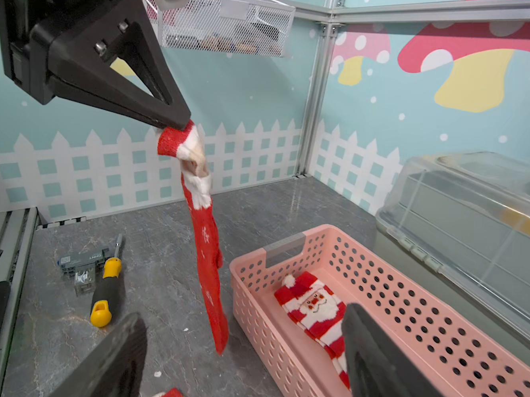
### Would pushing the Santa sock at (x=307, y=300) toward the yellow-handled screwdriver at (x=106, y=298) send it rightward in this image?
No.

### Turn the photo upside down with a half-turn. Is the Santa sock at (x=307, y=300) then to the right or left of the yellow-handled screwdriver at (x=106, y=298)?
Left.

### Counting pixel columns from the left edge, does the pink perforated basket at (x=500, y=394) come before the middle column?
No.

